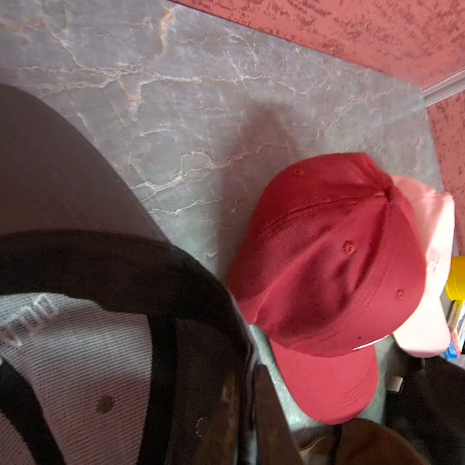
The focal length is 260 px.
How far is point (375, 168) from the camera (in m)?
0.214
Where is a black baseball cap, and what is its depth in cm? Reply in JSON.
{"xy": [65, 343], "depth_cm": 13.9}
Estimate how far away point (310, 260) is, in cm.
17.5
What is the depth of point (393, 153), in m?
0.484
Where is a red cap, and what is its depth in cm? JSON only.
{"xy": [328, 270], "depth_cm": 17.3}
